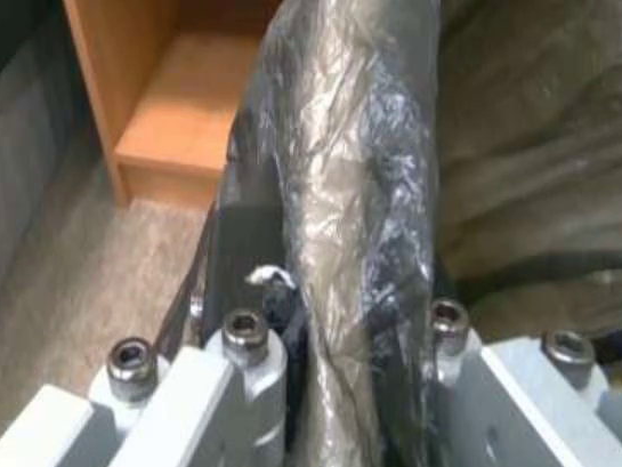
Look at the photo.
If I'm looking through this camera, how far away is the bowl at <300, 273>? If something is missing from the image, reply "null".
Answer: null
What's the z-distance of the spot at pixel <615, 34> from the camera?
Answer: ~20 cm
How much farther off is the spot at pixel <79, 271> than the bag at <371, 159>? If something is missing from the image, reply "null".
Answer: ~51 cm
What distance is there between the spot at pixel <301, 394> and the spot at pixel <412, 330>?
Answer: ~2 cm
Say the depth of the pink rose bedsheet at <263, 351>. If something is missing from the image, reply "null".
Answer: null
